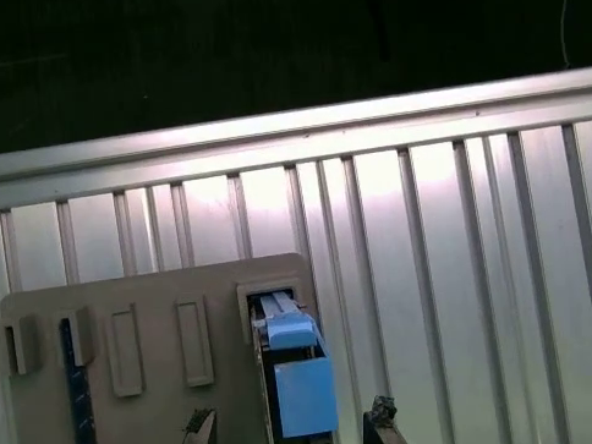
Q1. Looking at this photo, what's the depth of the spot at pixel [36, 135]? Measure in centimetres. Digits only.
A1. 108.7

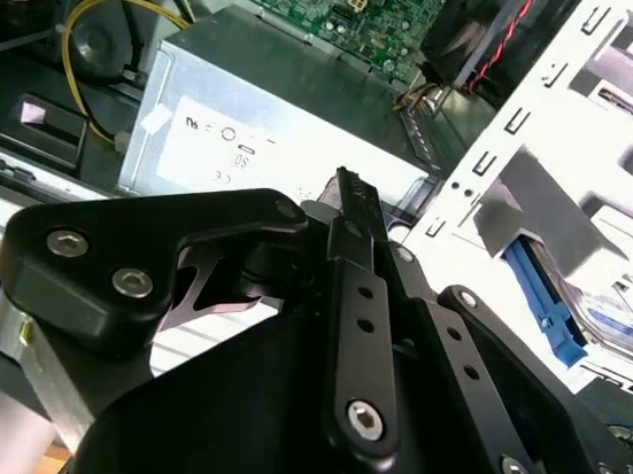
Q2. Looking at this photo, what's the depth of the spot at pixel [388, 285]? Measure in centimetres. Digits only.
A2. 11.7

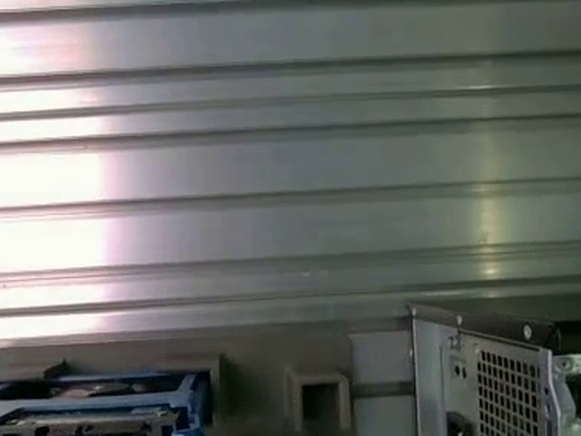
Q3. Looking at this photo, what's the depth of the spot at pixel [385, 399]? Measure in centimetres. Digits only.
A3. 36.8

